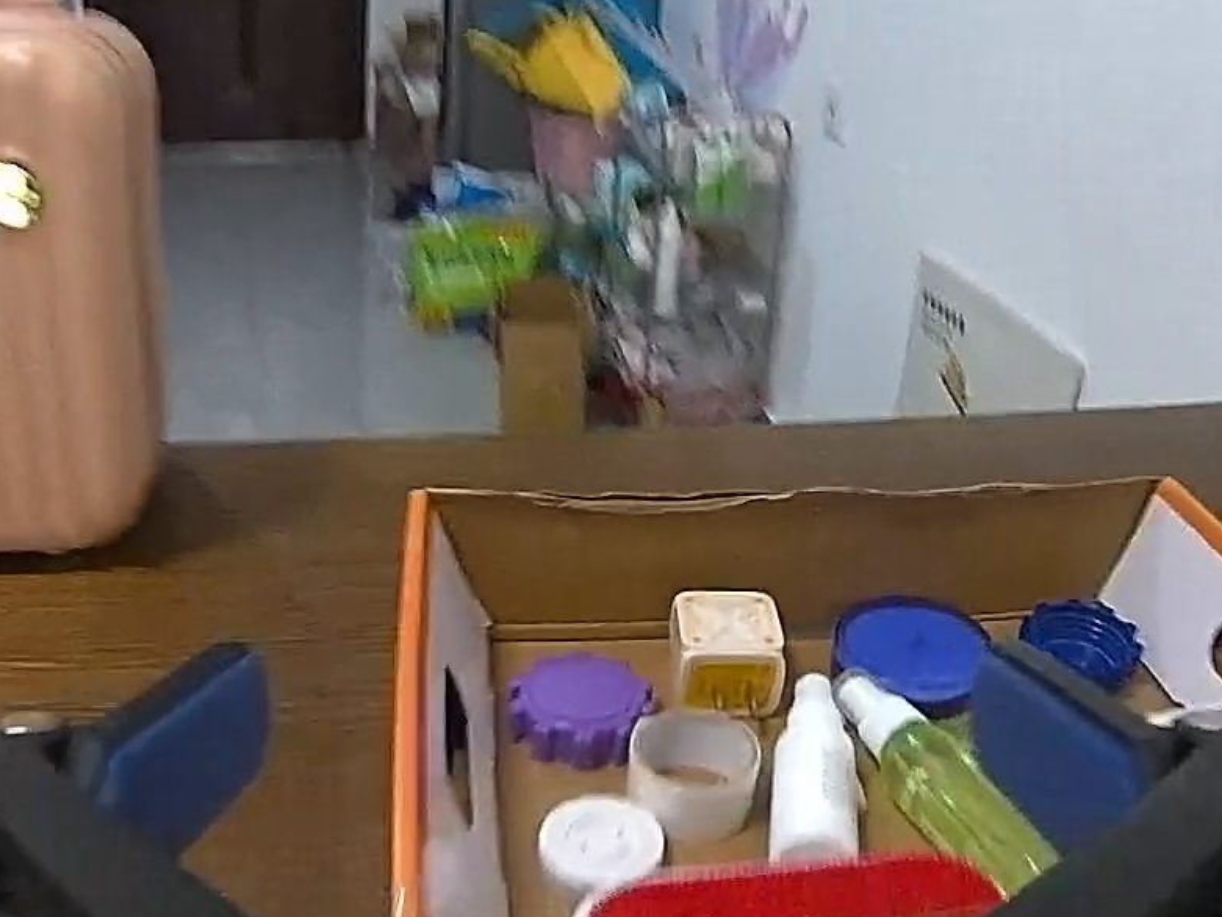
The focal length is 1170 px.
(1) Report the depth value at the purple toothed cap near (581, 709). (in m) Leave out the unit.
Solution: 0.404
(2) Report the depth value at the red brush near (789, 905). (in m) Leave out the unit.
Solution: 0.282
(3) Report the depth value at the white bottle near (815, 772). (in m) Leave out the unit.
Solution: 0.366
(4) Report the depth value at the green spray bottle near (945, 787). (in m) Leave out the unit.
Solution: 0.361
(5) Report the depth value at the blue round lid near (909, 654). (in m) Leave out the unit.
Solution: 0.452
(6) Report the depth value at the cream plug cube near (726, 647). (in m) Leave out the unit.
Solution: 0.420
